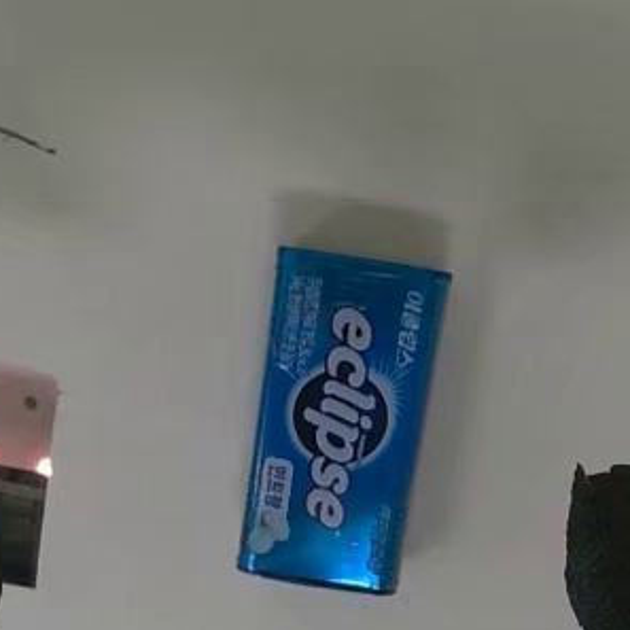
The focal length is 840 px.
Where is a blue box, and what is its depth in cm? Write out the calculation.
Pixel: (353, 321)
Edges: (315, 585), (365, 260)
Apparent size = sqrt((365 - 315)^2 + (585 - 260)^2) = 329 px
Physical size ≈ 7.8 cm
Depth = focal length * physical size / apparent size = 840 * 7.8 / 329 = 19.9 cm
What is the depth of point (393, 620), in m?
0.227
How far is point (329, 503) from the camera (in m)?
0.198
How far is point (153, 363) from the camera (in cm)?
21.7
